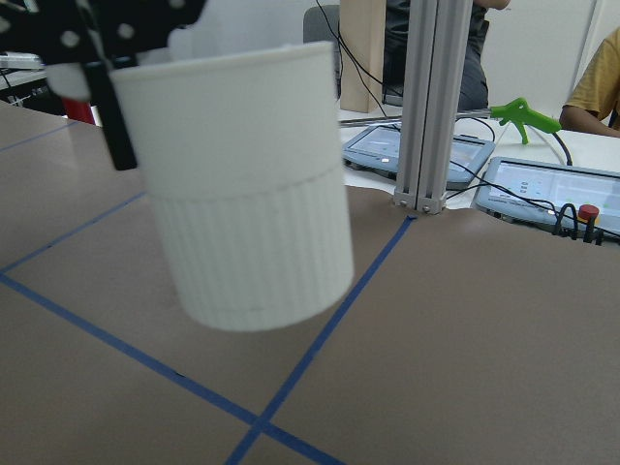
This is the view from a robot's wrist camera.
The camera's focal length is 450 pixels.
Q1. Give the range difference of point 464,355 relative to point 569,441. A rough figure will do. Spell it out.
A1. seventy-four millimetres

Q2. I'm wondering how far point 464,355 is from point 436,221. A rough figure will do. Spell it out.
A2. two hundred thirty-two millimetres

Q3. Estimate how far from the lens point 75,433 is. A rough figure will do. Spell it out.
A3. three hundred sixty-four millimetres

